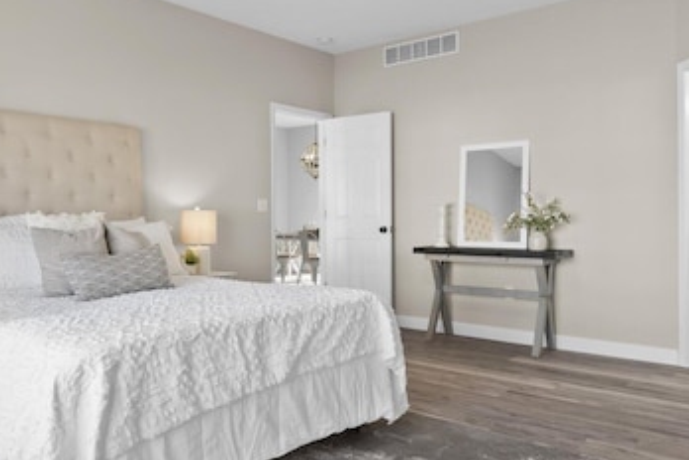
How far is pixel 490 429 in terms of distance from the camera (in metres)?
3.19

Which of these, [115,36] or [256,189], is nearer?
[115,36]

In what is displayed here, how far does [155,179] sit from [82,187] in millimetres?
653

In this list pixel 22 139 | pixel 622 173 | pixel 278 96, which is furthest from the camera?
pixel 278 96

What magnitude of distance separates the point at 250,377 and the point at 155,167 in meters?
2.72

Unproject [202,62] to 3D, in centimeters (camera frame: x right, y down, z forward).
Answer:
(-117, -137, 502)

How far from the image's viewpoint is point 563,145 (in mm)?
5013

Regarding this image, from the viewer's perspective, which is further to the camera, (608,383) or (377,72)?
(377,72)

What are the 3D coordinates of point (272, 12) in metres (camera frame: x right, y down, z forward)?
(-0.60, -1.77, 5.02)

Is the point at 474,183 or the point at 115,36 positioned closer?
the point at 115,36

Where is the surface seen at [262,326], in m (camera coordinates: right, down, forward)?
(-0.33, 0.38, 2.48)

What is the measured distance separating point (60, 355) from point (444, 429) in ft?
6.56

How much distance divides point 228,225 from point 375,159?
1.58 meters

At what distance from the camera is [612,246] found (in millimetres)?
4796

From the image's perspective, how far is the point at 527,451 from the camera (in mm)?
2894

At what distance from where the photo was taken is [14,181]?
376 cm

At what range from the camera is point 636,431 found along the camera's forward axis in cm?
320

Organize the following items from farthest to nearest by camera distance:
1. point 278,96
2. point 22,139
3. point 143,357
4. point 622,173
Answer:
point 278,96 > point 622,173 > point 22,139 > point 143,357

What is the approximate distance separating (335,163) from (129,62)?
7.64 feet

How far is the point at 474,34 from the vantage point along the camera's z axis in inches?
214

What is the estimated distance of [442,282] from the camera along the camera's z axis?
555 cm

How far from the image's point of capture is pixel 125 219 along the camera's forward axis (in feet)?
14.3

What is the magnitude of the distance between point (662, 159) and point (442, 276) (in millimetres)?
1953
